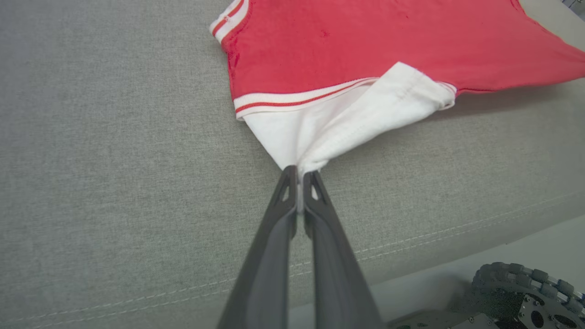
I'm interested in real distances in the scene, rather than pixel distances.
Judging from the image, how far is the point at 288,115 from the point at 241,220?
8.4 cm
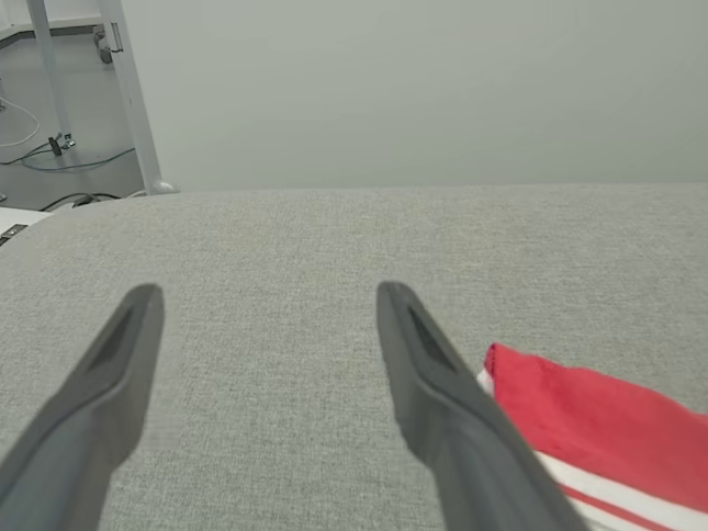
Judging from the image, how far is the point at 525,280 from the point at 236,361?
16.9 cm
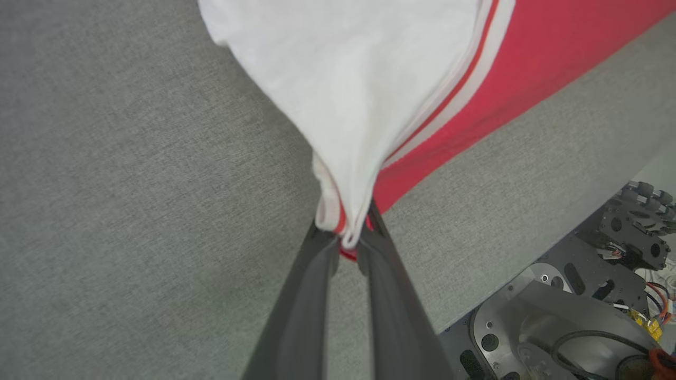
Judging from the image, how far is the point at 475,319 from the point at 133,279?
43.9 cm
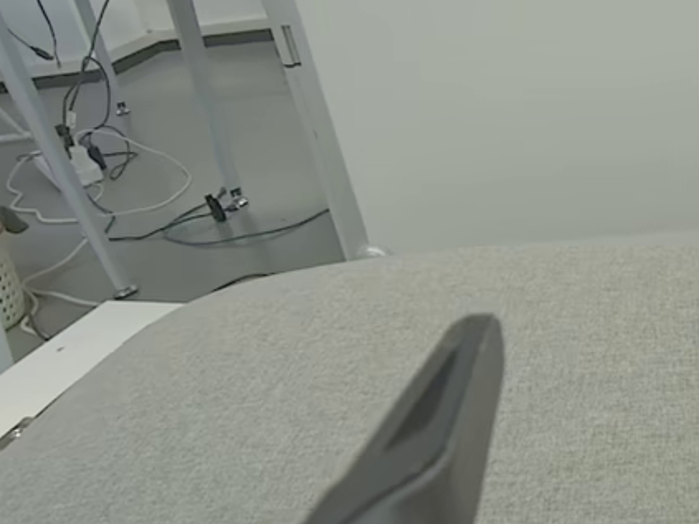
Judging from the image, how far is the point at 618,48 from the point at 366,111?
23.6 cm
